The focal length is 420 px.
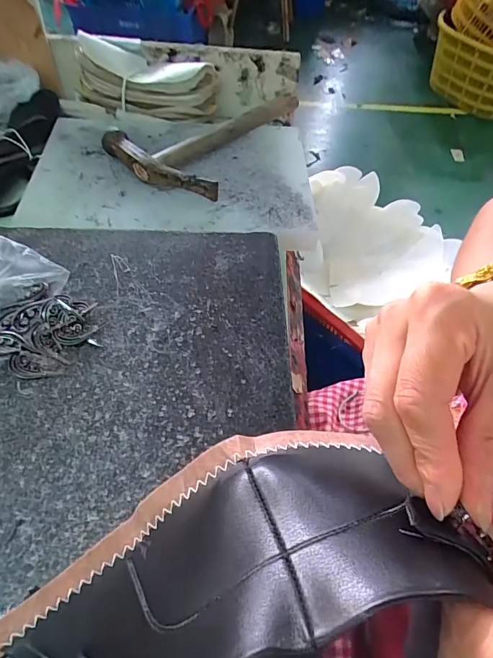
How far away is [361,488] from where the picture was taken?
0.192m

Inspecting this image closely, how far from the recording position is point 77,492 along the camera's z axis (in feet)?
0.845

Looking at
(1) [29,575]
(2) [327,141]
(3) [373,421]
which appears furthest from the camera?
(2) [327,141]

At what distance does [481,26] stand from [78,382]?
2566 millimetres

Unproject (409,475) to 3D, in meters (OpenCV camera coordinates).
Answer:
(0.063, 0.057, 0.162)

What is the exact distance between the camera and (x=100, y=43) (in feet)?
1.563

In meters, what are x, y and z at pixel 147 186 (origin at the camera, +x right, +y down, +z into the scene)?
(-0.103, -0.147, 0.432)

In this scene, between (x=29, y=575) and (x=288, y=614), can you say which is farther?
(x=29, y=575)

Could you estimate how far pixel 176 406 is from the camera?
0.294 meters

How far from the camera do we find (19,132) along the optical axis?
456 mm

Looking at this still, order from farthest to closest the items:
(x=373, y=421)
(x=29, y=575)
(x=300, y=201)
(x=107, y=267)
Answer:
(x=300, y=201) → (x=107, y=267) → (x=29, y=575) → (x=373, y=421)

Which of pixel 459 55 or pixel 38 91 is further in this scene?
pixel 459 55

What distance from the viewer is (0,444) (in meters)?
0.272

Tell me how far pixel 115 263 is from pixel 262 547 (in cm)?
28.1

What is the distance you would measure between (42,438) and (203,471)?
0.124 metres

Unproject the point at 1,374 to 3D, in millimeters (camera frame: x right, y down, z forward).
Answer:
(-177, 33, 300)

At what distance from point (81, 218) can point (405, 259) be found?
613 mm

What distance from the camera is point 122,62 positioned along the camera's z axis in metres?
0.482

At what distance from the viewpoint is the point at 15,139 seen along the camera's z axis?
45.5 centimetres

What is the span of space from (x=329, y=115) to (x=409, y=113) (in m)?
0.488

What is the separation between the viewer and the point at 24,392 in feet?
0.966

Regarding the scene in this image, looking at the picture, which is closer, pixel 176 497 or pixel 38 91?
pixel 176 497

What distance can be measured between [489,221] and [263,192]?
216 millimetres
